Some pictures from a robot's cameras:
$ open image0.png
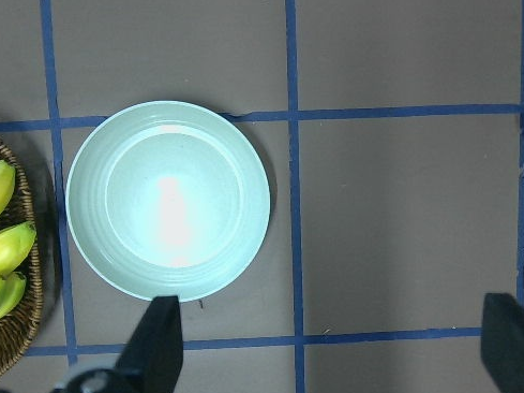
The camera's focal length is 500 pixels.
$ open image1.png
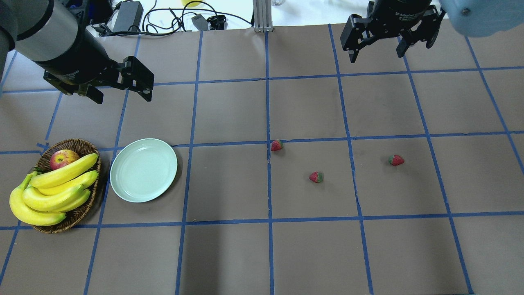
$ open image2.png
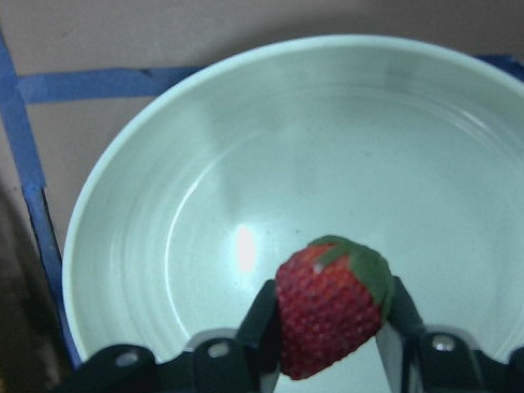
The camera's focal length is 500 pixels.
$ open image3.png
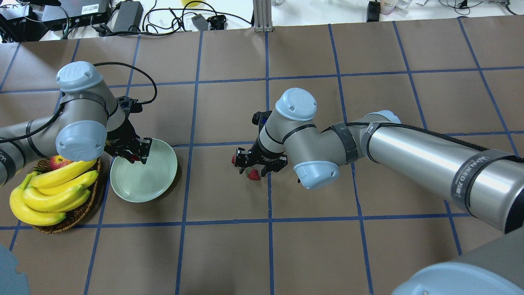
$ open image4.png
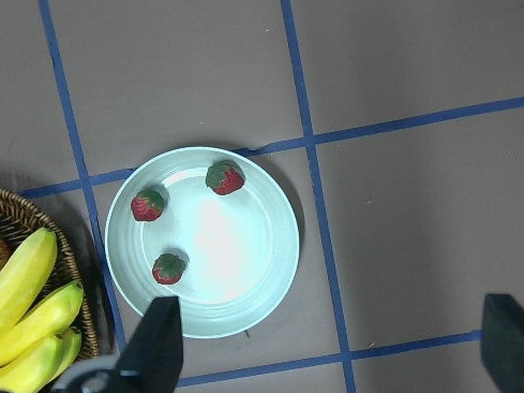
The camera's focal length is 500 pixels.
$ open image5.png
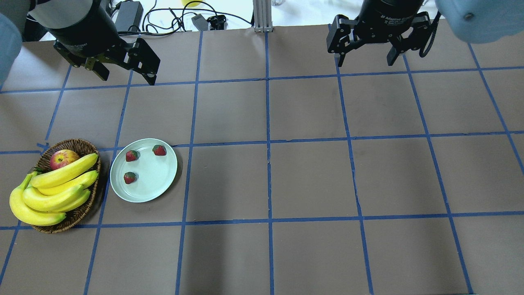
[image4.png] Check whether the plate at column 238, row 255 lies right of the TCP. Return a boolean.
False
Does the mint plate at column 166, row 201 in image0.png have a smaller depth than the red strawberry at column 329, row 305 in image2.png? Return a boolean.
False
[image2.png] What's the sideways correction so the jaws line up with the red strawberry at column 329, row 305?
0.2 centimeters to the left
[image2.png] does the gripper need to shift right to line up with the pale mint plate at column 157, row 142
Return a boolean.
False
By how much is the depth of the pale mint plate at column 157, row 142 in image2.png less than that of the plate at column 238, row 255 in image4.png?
36.1 centimeters
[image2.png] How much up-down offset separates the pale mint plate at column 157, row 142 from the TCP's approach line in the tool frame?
5.0 centimeters up
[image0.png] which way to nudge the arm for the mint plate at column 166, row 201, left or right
Left
